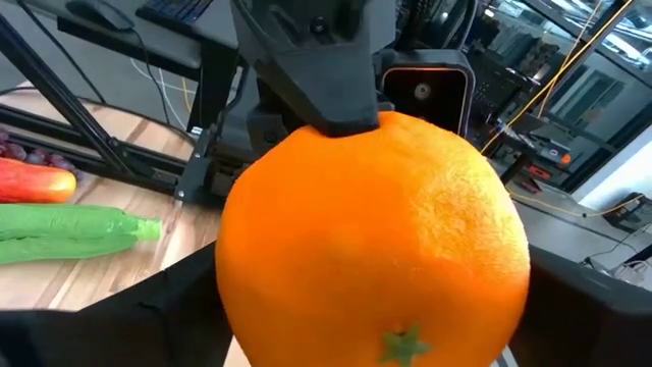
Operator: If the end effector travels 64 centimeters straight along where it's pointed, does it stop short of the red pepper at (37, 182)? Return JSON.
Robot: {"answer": false}
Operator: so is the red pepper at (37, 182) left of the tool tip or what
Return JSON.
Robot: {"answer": true}
